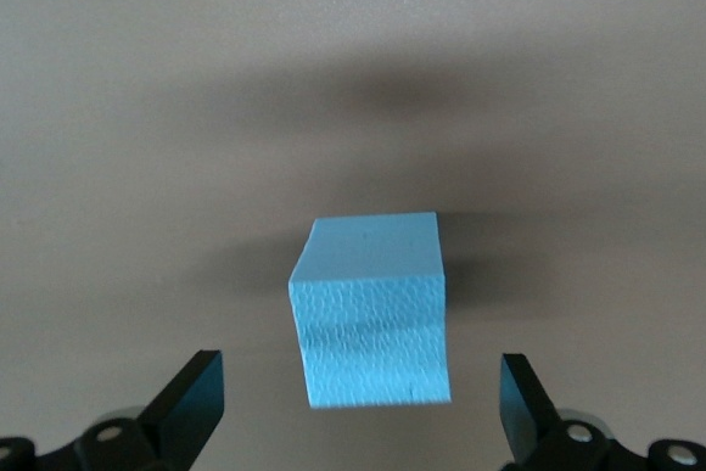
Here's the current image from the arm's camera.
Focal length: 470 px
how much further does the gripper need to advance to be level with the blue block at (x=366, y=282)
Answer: 0.009 m
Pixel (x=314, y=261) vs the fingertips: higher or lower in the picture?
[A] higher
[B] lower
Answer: [A]
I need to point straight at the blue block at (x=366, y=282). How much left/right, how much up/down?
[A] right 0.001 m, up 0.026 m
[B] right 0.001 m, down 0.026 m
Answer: [A]
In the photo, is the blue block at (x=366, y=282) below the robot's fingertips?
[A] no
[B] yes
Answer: [A]
